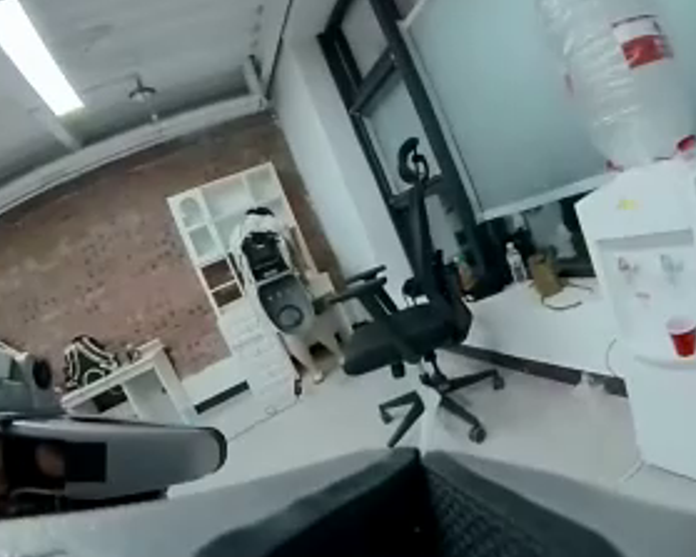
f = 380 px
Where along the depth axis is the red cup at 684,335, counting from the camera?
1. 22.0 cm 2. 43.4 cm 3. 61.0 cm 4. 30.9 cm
3.
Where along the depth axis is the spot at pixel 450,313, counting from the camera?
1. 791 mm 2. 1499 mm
2.
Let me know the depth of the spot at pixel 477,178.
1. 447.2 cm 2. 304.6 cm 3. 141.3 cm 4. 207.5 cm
4.
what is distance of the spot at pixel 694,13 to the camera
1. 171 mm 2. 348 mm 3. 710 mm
3.
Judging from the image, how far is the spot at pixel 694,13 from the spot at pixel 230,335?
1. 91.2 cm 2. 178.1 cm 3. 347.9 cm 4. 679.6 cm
3.
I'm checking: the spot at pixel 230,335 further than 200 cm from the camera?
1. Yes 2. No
1.
